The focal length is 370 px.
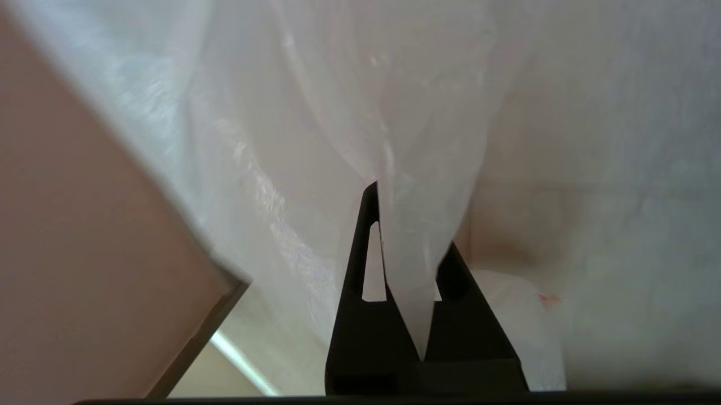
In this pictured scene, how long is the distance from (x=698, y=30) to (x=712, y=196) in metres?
0.11

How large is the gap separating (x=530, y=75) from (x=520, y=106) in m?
0.02

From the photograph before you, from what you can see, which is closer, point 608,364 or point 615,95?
point 615,95

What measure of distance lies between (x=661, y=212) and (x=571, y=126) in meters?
0.10

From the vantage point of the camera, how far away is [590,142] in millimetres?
248

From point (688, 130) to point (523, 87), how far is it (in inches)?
4.04

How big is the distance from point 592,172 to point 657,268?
0.343 feet

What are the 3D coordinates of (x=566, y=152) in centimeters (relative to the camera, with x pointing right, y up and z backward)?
(14.7, 3.8, -25.8)

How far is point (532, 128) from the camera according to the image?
0.26m

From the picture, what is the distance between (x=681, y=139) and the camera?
230 mm

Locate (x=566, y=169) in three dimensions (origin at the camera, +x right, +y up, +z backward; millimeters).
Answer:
(151, 27, -265)

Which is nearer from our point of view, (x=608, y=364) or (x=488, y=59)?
(x=488, y=59)

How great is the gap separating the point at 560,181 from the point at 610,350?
0.19m

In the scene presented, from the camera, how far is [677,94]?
0.22 meters

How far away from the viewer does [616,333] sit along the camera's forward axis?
33.3 centimetres

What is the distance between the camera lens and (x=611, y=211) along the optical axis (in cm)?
27.2

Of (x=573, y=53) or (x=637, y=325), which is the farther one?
(x=637, y=325)

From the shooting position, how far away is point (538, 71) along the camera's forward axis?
0.23m

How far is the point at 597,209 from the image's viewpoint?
275 millimetres

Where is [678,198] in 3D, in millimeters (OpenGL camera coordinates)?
(221, 5, -251)

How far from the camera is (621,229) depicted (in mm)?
278
